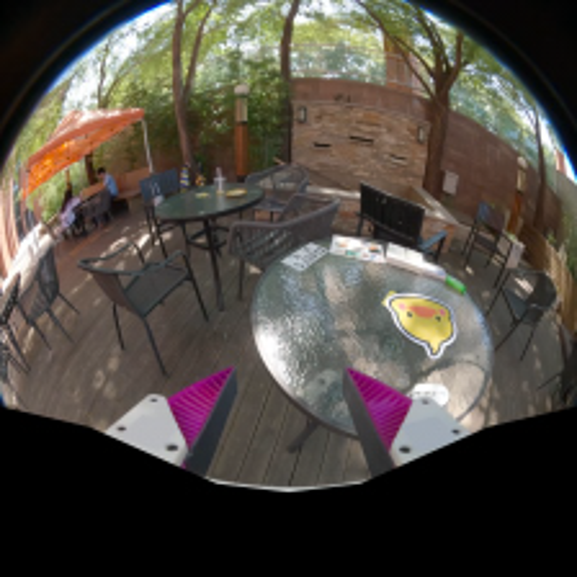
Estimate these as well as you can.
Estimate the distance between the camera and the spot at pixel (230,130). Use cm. The camera is 321 centimeters from the spot at pixel (230,130).
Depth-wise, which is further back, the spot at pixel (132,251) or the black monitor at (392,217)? The more distant is the spot at pixel (132,251).
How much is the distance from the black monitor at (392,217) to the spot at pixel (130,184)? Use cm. They're about 477 centimeters apart.
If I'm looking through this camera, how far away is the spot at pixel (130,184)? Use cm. The spot at pixel (130,184) sits about 337 centimeters away.
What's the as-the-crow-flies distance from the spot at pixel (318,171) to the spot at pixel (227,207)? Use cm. Roughly 333 centimeters in a straight line.
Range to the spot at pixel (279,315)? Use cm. The camera is 57 centimeters from the spot at pixel (279,315).
